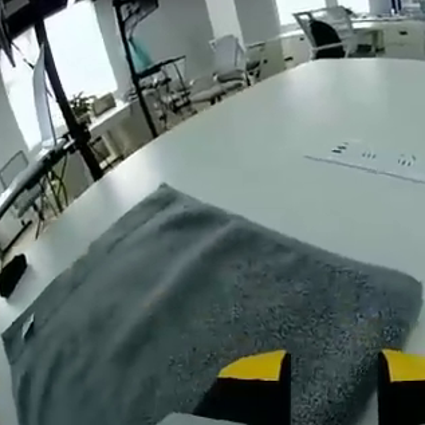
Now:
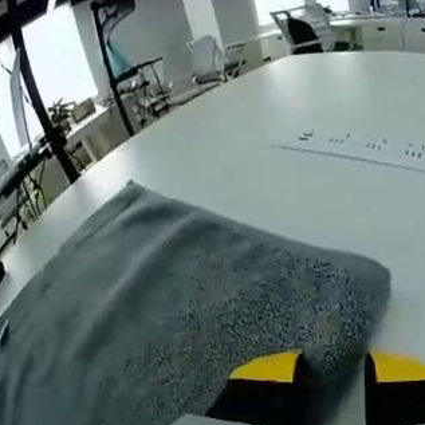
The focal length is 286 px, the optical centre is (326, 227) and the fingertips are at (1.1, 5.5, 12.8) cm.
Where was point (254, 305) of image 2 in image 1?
[298, 311]
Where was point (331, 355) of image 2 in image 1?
[371, 356]
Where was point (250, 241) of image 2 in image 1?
[292, 253]
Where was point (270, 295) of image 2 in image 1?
[313, 303]
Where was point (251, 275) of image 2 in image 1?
[294, 285]
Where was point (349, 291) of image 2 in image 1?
[387, 301]
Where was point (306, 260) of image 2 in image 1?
[347, 272]
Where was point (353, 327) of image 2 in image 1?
[391, 333]
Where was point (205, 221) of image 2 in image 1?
[247, 231]
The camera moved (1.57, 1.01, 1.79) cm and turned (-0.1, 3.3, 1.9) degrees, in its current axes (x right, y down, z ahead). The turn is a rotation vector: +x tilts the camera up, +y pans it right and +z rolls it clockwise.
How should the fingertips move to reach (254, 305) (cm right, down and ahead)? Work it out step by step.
Same point in image 1: (298, 311)
Lens distortion: too large to triangulate
Depth ≈ 15.3 cm
Right of the camera ≈ -4.1 cm
Down from the camera ≈ 4.4 cm
From the fingertips = (right, down, depth) − fingertips = (-4.1, 4.4, 15.3) − (1.1, 5.5, 12.8) = (-5.2, -1.1, 2.5) cm
Between the fingers? no
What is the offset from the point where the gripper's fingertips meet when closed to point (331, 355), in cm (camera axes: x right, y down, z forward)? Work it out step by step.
Same point in image 1: (371, 356)
Lens distortion: too large to triangulate
Depth ≈ 12.4 cm
Right of the camera ≈ 0.2 cm
Down from the camera ≈ 6.0 cm
From the fingertips = (right, down, depth) − fingertips = (0.2, 6.0, 12.4) − (1.1, 5.5, 12.8) = (-0.9, 0.5, -0.4) cm
Between the fingers? yes
